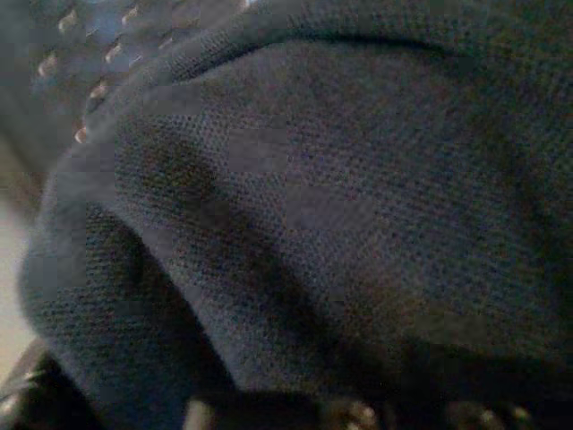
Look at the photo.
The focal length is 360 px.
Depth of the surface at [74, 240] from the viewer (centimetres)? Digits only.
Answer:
5.9
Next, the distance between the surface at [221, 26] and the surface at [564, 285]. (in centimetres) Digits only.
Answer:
8.2
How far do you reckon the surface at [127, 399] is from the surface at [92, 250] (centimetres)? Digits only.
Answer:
2.7
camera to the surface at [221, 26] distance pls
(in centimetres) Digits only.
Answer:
7.0
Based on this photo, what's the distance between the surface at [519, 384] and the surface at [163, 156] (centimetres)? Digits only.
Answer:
7.5
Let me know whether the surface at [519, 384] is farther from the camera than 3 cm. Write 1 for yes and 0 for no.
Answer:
1
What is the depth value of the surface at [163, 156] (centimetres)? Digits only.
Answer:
6.1
